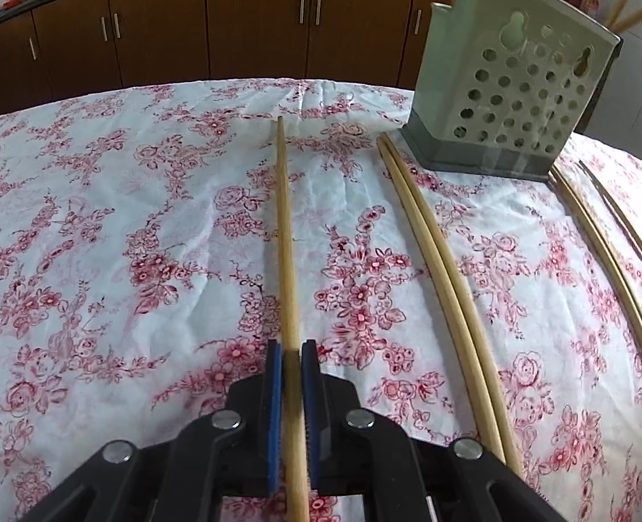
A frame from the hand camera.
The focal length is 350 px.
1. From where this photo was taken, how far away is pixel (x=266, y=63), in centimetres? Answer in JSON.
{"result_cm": 118.2}
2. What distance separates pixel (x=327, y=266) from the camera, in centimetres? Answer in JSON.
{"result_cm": 16.0}
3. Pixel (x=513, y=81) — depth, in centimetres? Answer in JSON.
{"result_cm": 17.4}
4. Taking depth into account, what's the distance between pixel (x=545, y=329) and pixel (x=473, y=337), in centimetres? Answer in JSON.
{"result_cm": 4.9}
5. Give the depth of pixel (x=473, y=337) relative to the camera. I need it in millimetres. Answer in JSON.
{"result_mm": 142}
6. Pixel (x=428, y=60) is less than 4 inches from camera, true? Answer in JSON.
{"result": false}
